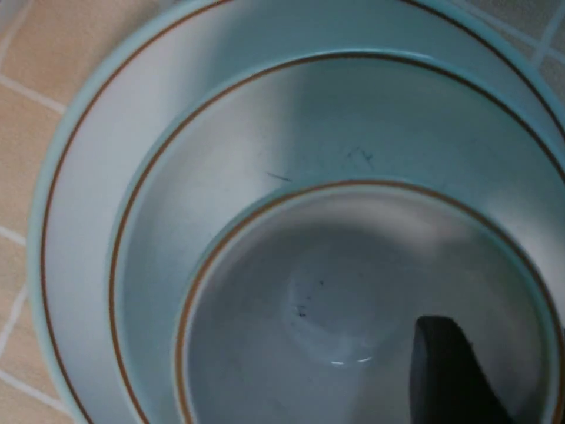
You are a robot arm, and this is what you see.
Estimate how far from the lens the point at <254, 140> is. (Unit: centimeters)
16.5 centimetres.

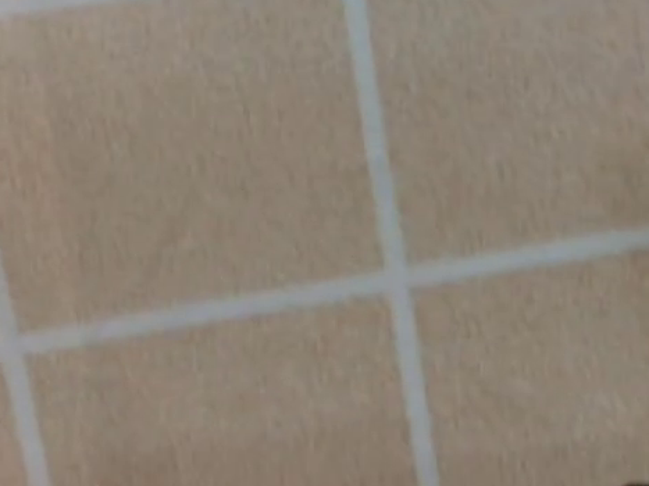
Estimate how far from the lens the point at <189, 120> is. (Unit: centimeters)
14.7 centimetres.

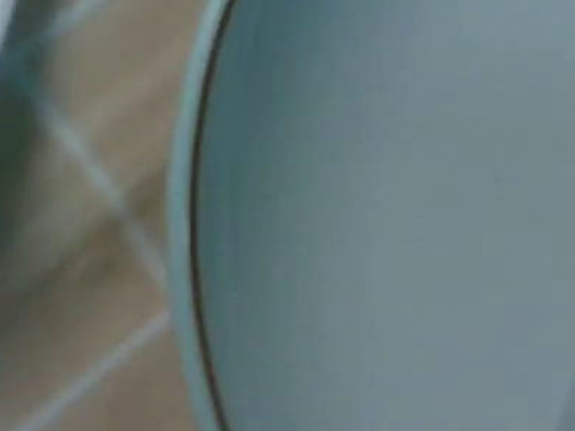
Estimate how far from the lens the point at <124, 44> is. (Unit: centimeters)
20.7 centimetres.

